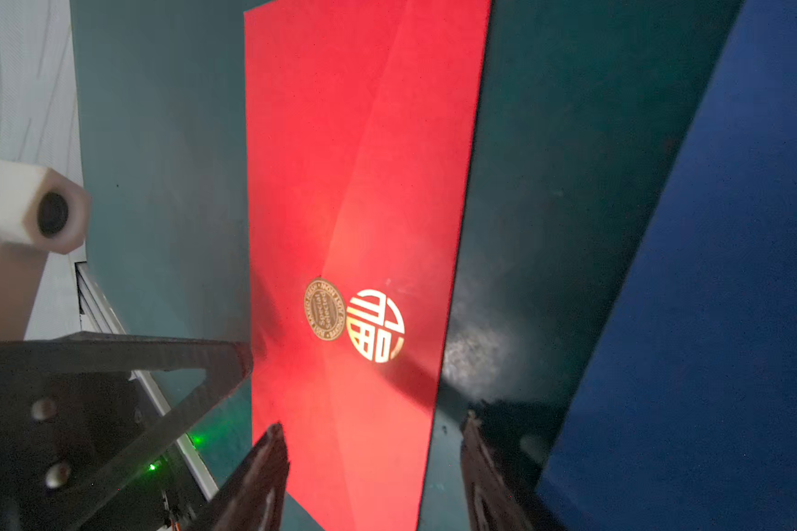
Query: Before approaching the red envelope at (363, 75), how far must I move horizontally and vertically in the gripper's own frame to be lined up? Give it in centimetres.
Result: You'd move 0.2 cm to the left and 9.6 cm up.
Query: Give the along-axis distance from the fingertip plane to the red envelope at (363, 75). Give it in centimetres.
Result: It's 5.3 cm.
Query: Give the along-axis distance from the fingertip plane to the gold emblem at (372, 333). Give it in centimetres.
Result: It's 3.0 cm.
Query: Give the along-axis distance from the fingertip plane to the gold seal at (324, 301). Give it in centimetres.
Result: It's 4.6 cm.
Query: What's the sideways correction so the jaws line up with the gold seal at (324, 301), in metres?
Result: It comes to 0.018 m to the left.
